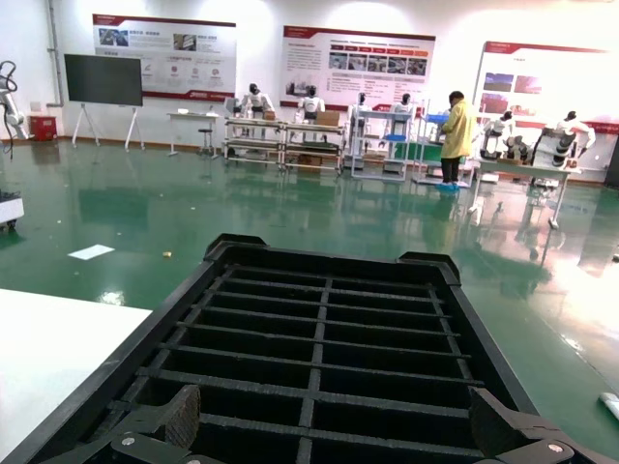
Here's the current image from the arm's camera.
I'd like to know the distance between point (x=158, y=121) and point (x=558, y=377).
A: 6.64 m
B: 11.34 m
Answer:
A
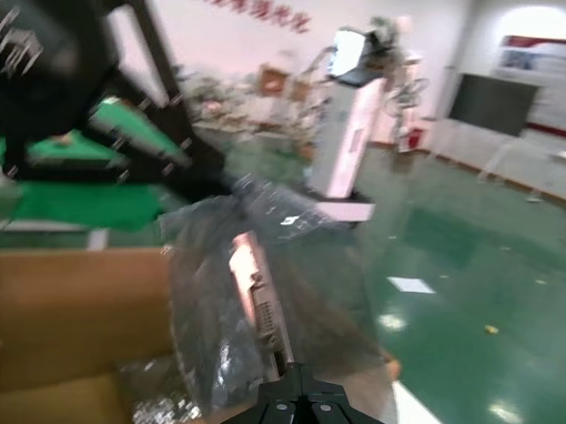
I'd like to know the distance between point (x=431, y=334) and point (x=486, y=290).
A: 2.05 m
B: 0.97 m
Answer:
B
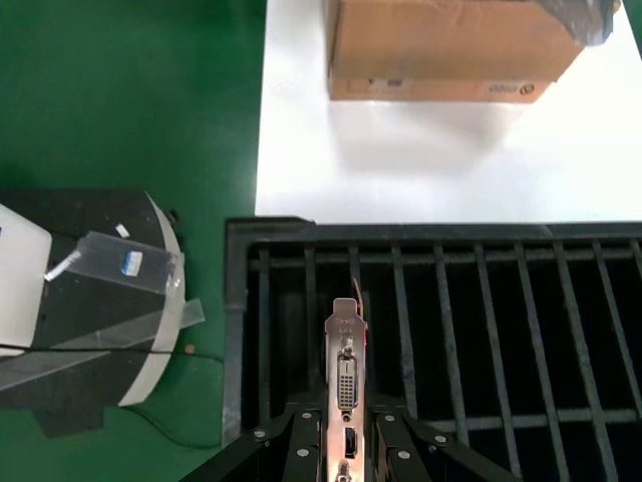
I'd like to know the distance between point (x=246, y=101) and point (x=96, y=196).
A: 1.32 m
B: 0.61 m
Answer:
B
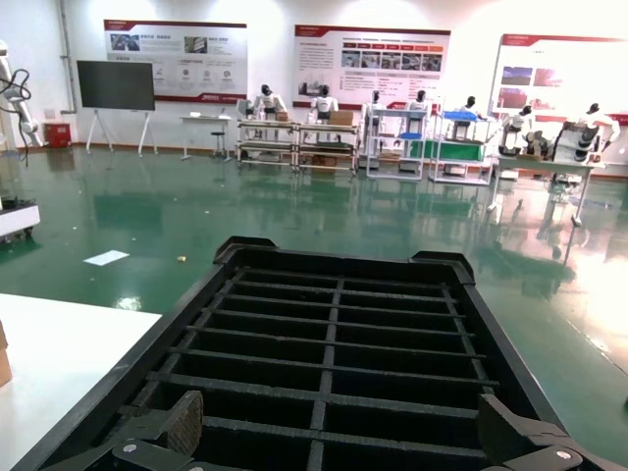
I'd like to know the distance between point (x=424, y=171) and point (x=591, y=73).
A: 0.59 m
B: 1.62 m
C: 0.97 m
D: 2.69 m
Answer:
D
